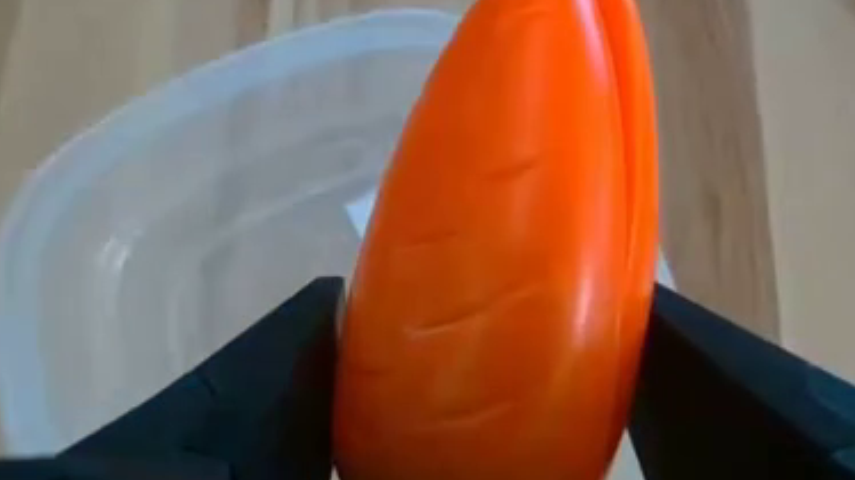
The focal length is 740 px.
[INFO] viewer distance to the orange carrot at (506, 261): 0.083 m.
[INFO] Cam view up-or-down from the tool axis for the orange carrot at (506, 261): Up.
